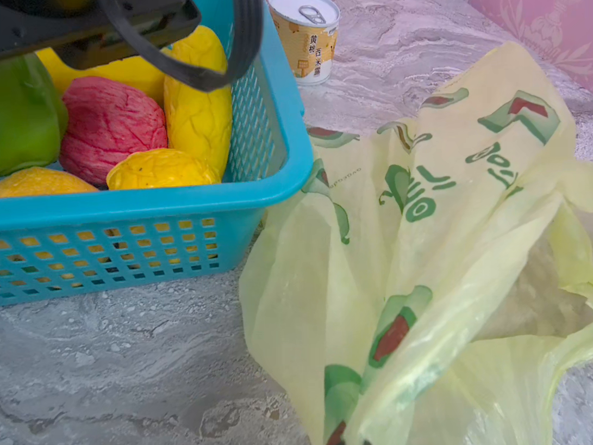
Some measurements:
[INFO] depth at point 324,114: 15.6 inches
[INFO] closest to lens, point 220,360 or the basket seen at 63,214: the basket seen at 63,214
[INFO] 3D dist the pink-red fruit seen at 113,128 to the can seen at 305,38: 8.6 inches
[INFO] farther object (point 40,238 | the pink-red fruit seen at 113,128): the pink-red fruit seen at 113,128
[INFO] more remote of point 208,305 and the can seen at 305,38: the can seen at 305,38
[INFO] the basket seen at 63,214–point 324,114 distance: 11.1 inches
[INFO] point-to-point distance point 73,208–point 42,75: 3.9 inches
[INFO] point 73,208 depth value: 6.6 inches
